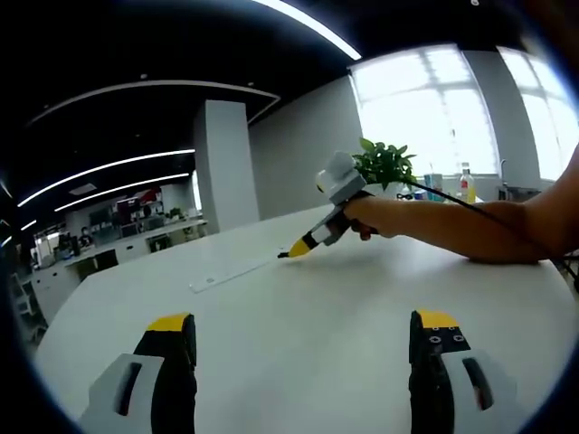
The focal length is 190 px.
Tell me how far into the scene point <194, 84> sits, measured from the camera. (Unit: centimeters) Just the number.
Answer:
174.7
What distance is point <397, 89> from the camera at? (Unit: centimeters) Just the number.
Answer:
171.1
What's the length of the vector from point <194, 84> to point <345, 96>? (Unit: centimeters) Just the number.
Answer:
208.4
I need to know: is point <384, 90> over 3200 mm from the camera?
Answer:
no
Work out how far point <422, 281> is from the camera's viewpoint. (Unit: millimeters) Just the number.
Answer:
216
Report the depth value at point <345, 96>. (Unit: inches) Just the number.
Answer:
84.4
